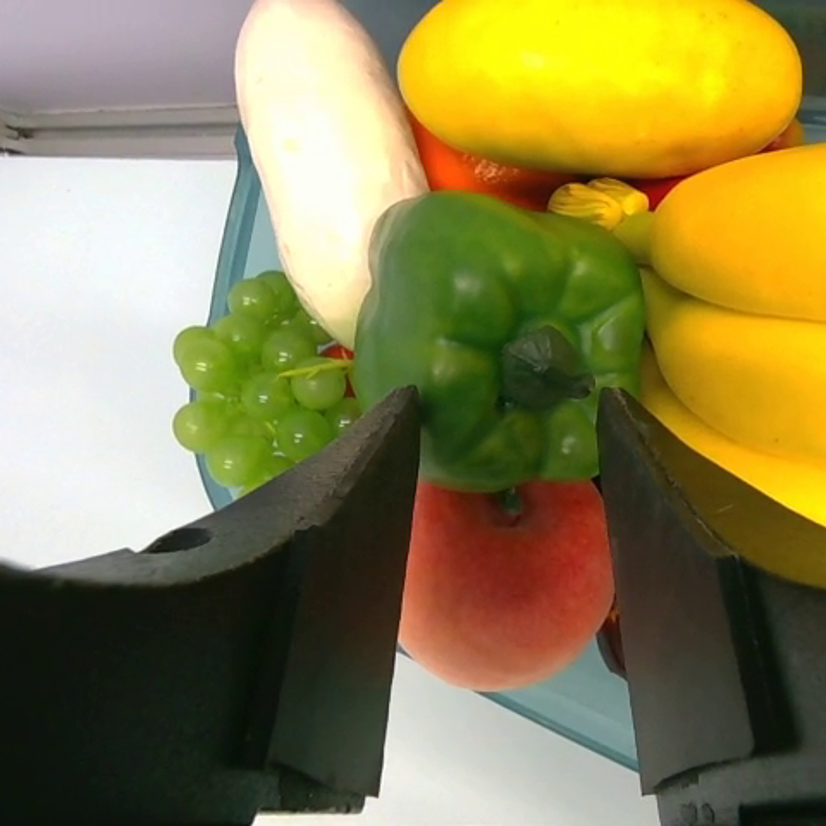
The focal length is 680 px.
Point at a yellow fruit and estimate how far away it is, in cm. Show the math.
Position in the image: (603, 78)
Edges: (401, 89), (801, 89)
Size in pixels = 801 - 401 = 400 px
Real size: about 12.2 cm
Distance = focal length * real size / size in pixels = 680 * 12.2 / 400 = 20.7 cm
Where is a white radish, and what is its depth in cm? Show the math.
Position in the image: (319, 145)
Edges: (263, 185), (413, 142)
Size in pixels = sqrt((413 - 263)^2 + (185 - 142)^2) = 156 px
Real size: about 5.5 cm
Distance = focal length * real size / size in pixels = 680 * 5.5 / 156 = 24.0 cm
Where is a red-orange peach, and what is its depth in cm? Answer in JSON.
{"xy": [508, 587], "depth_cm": 17.9}
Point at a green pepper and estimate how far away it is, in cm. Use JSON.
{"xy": [491, 345], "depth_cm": 15.6}
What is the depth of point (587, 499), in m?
0.19
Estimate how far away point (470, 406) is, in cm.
15.4
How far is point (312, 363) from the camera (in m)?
0.24
